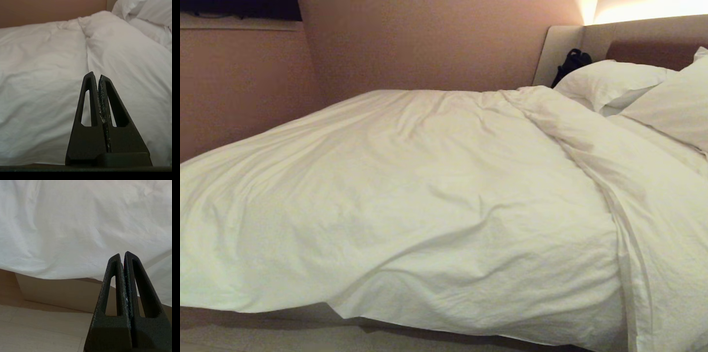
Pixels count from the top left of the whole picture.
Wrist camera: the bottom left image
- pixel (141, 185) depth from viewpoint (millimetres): 484
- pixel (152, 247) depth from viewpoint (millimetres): 445
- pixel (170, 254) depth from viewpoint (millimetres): 445
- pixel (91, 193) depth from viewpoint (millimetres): 483
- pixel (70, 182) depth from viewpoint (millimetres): 508
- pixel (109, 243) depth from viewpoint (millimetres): 484
